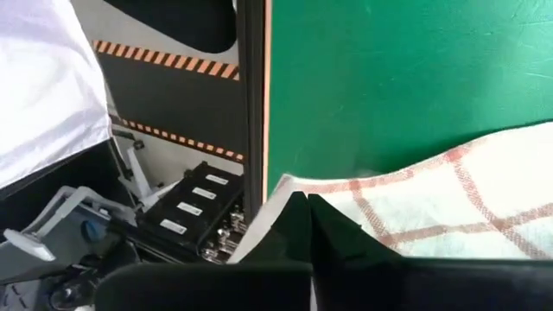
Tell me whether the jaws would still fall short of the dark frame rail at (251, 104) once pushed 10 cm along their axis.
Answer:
yes
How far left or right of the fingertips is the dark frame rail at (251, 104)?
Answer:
Close to 3.3 cm to the left.
